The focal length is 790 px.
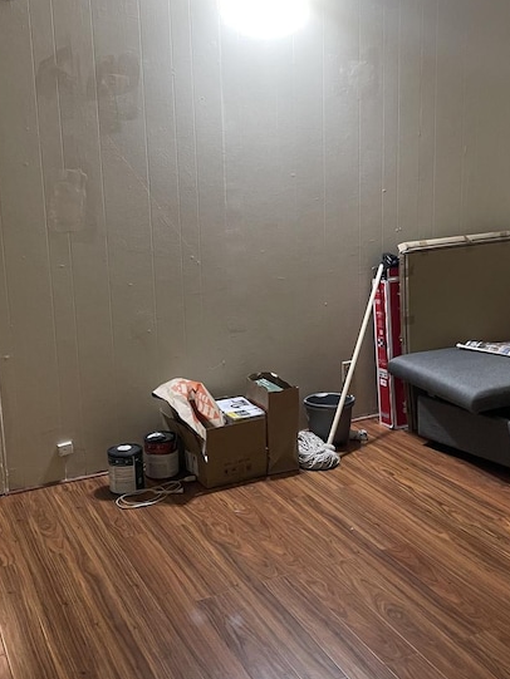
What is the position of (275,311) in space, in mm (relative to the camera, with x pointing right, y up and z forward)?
(99, 135, 3795)

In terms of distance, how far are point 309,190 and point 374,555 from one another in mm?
1728

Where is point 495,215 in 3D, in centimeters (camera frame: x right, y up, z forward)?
(130, 67, 426)

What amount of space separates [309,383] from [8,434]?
1468 millimetres

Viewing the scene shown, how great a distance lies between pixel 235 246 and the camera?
3633 millimetres

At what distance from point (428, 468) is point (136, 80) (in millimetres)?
2130

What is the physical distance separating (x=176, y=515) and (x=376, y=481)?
0.89 meters

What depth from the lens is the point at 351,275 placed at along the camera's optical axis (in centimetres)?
394

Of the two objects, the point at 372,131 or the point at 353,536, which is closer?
the point at 353,536

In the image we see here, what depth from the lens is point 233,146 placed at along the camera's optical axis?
11.6 ft

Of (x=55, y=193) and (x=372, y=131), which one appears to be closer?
(x=55, y=193)

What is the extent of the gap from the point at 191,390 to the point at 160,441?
26 centimetres

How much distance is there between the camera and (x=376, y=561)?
2.83 meters

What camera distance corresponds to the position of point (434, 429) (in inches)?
148

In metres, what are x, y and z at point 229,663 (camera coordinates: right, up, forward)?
(-0.07, -0.92, 2.32)

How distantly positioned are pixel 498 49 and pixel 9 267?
2716mm

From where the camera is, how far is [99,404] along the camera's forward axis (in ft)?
11.5

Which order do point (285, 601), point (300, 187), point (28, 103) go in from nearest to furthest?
point (285, 601), point (28, 103), point (300, 187)

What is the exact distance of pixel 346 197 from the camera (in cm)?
384

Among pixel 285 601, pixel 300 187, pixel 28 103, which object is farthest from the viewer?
pixel 300 187

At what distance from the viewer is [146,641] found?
2.42 m

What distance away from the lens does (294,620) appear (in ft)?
8.25
